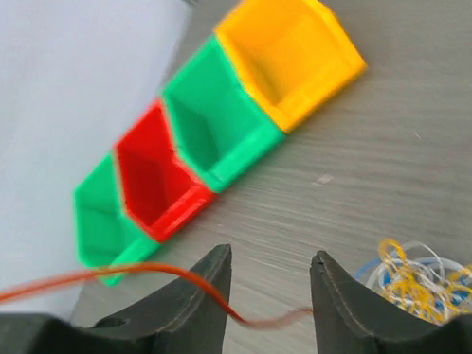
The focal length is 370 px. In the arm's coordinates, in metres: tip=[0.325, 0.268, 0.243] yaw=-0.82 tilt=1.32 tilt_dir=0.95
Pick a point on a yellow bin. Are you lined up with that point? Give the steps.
Yellow bin: at (292, 55)
Going straight down, the gripper lands at: (431, 315)
Gap right in the image ≈ -0.132 m
Gap up in the image ≈ 0.358 m
Image right, in the arm's axes = (cos(yaw), sin(yaw)) = (cos(-0.82), sin(-0.82)) = (0.682, -0.731)
Image up, in the arm's axes = (-sin(yaw), cos(yaw)) = (0.731, 0.682)
Move = gap right * image right + gap up * image up = -0.132 * (0.682, -0.731) + 0.358 * (0.731, 0.682) = (0.172, 0.341) m
Goal = tip + move = (0.325, 0.268) + (0.172, 0.341) = (0.497, 0.609) m
Distance to move = sqrt(0.172^2 + 0.341^2) = 0.382 m
Lined up (within 0.02 m)? 0.382 >= 0.02, so no
